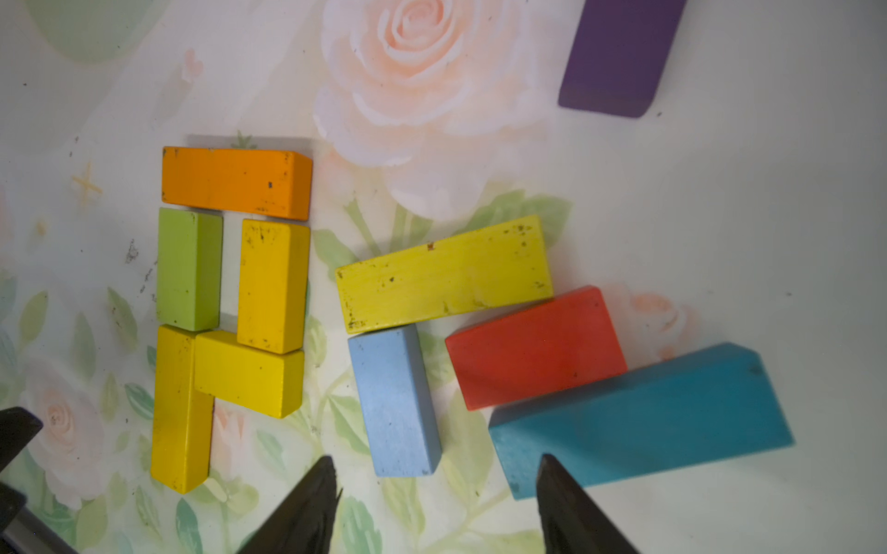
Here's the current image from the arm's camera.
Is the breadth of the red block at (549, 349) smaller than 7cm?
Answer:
Yes
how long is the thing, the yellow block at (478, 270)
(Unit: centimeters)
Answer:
Roughly 8.8cm
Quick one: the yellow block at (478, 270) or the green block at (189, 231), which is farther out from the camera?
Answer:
The green block
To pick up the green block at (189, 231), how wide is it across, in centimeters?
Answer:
Roughly 3.4cm
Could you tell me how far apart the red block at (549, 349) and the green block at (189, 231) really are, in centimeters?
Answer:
Roughly 18.8cm
